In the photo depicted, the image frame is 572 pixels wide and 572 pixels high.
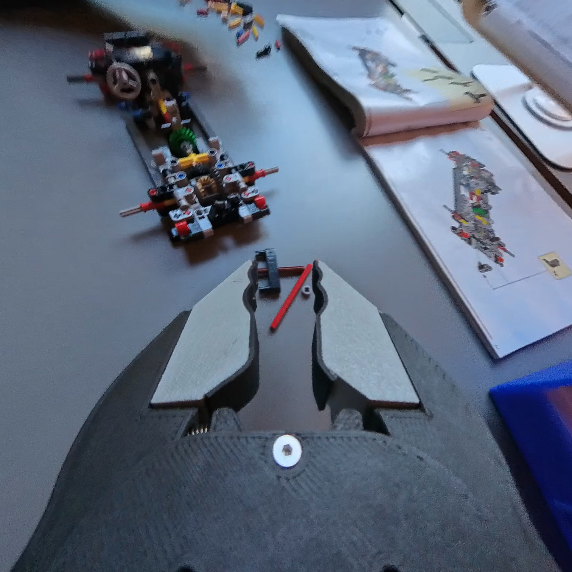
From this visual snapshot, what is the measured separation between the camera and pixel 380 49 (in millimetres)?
354

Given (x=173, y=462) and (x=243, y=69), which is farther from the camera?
(x=243, y=69)

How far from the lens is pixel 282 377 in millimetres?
165

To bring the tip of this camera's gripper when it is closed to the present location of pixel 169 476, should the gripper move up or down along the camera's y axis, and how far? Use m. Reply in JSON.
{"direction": "down", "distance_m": 0.050}

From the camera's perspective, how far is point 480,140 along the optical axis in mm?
303

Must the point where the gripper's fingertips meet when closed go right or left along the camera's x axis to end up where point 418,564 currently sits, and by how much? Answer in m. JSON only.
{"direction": "right", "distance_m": 0.021}

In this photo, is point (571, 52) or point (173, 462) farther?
point (571, 52)

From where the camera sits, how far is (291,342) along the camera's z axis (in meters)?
0.176

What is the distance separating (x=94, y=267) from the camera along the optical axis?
0.177m

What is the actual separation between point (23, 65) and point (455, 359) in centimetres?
49.7

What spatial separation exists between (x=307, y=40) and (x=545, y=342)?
1.400 ft

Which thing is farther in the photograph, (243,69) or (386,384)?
(243,69)

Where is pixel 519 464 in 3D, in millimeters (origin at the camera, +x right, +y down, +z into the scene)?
(160, 123, 165)

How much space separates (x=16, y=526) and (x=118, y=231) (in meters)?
0.178

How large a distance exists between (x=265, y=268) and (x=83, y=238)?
141 millimetres

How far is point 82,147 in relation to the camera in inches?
8.58

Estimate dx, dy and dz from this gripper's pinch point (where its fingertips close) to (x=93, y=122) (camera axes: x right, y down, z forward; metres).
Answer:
(-0.185, -0.143, 0.078)

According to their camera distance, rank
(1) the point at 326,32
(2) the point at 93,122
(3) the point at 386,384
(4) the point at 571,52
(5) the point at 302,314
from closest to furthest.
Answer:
1. (3) the point at 386,384
2. (5) the point at 302,314
3. (2) the point at 93,122
4. (4) the point at 571,52
5. (1) the point at 326,32

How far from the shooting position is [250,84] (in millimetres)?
290

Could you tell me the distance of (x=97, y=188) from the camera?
0.203m

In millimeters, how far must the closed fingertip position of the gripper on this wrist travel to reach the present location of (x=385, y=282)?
103

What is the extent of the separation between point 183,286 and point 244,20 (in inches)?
15.70

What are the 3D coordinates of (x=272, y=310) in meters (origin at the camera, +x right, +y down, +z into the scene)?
(-0.010, 0.019, 0.183)

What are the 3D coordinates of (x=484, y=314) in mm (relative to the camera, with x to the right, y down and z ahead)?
(169, 24, 204)

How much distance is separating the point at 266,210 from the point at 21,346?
0.186 metres

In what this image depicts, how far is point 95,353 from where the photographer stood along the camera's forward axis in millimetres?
155

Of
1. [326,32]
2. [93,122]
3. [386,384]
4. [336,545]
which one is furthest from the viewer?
[326,32]
